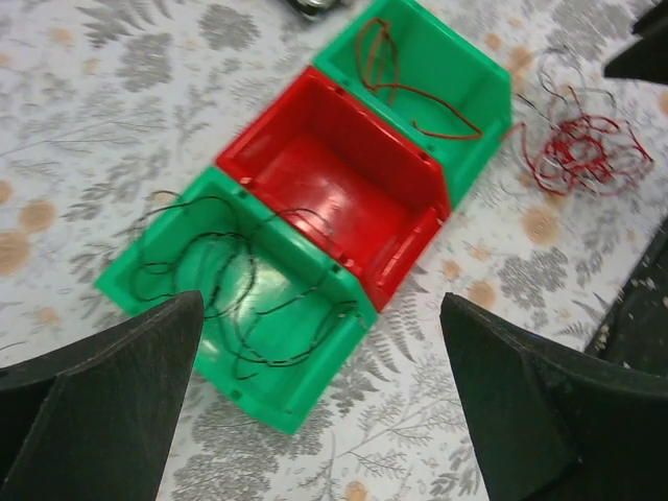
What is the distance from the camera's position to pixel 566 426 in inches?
2.91

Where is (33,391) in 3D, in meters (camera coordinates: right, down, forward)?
(-0.046, 0.022, 0.064)

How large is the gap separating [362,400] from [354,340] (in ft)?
0.21

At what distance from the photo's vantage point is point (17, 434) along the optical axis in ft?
0.20

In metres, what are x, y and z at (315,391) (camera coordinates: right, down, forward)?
(-0.008, 0.109, 0.323)

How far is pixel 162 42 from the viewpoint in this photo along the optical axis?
411 millimetres

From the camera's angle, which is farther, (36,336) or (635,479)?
(36,336)

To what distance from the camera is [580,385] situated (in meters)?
0.07

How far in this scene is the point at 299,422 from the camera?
0.32 metres

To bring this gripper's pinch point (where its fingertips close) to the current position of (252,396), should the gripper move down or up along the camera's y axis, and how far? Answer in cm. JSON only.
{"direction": "down", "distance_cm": 7.9}

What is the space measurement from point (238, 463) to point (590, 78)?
1.867 feet

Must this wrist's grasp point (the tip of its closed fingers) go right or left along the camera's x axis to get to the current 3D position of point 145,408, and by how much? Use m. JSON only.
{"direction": "left", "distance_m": 0.045}

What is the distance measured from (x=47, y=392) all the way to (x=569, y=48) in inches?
24.08

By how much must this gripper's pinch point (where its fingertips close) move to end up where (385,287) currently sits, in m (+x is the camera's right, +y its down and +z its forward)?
(0.052, 0.010, 0.196)

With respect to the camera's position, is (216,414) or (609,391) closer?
(609,391)

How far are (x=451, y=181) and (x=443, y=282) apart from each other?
0.328 feet

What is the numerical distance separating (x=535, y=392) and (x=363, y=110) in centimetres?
29.5

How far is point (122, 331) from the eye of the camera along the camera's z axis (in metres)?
0.10

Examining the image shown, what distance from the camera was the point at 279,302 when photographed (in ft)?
1.21

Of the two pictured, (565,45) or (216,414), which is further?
(565,45)

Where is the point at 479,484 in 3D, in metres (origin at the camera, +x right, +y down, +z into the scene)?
(0.137, 0.206, 0.362)

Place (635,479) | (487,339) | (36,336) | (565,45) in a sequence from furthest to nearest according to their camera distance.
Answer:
(565,45) > (36,336) > (487,339) > (635,479)

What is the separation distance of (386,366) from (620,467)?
0.32m

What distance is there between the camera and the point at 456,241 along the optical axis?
0.41 meters

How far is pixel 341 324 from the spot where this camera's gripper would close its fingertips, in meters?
0.19

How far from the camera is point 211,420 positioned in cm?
34.0

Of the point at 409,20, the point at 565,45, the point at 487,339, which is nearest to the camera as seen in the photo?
the point at 487,339
